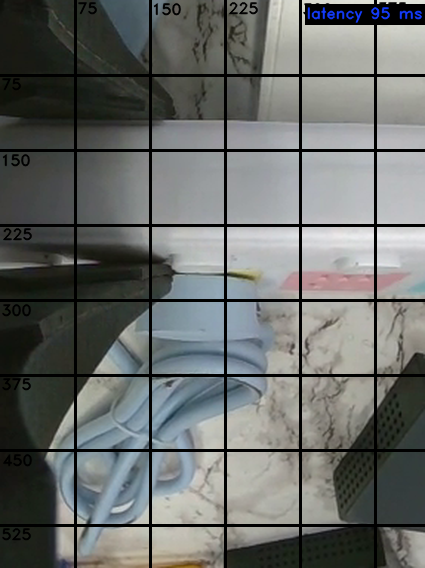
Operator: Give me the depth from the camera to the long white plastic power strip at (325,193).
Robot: 124 millimetres.
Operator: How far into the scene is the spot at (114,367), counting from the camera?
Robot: 268 millimetres.
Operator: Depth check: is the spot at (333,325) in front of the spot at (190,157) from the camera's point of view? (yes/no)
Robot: No.
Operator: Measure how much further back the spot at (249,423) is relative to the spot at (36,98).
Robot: 188 millimetres.
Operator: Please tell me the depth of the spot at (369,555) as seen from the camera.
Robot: 343 millimetres.
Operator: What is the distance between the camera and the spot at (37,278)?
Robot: 101 millimetres.
